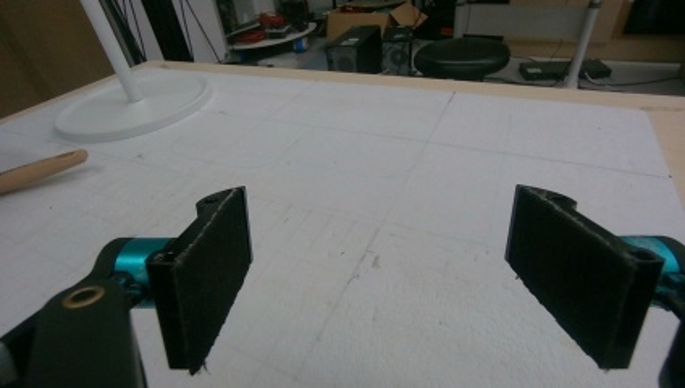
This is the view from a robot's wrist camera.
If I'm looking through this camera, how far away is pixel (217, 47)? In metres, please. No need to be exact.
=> 2.46 metres.
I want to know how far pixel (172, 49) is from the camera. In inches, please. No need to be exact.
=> 56 inches.
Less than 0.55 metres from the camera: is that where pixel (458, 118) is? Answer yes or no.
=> Yes.
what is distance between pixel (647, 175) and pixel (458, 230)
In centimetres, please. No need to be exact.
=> 17 centimetres.
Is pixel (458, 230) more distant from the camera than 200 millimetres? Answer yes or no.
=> Yes.
